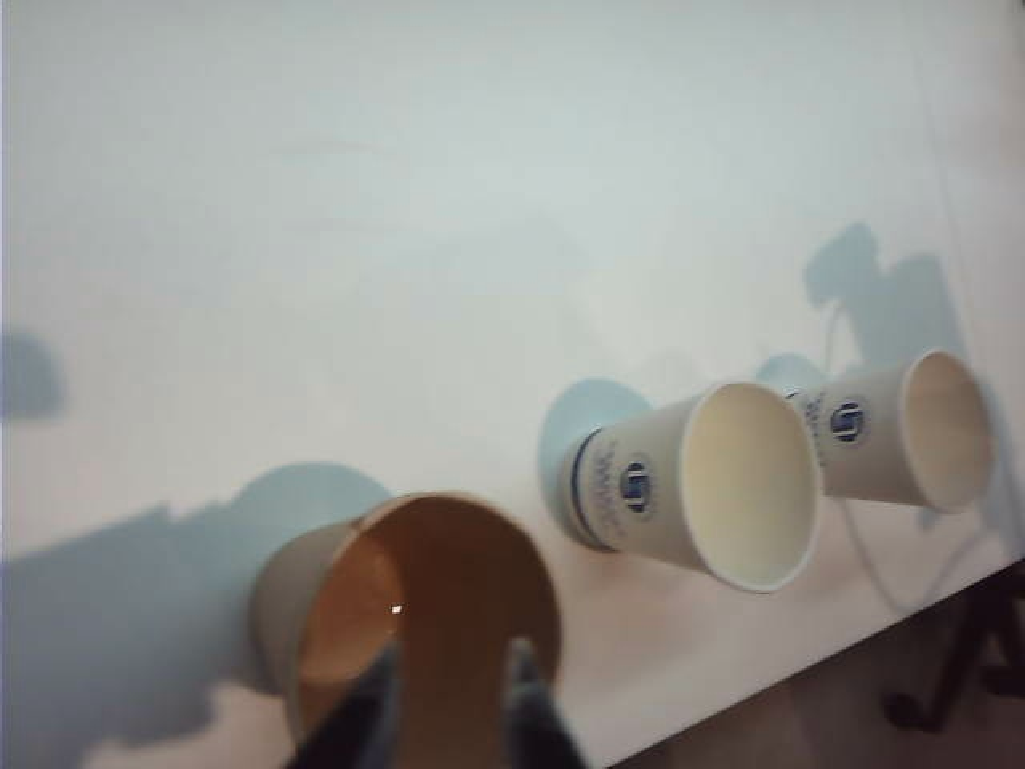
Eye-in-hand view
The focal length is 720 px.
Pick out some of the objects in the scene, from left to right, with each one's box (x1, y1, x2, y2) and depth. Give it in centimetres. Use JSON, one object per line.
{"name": "white paper cup", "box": [251, 493, 561, 767], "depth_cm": 24.0}
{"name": "white paper cup", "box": [562, 383, 820, 593], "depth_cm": 27.9}
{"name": "white paper cup", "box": [791, 351, 995, 513], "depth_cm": 34.9}

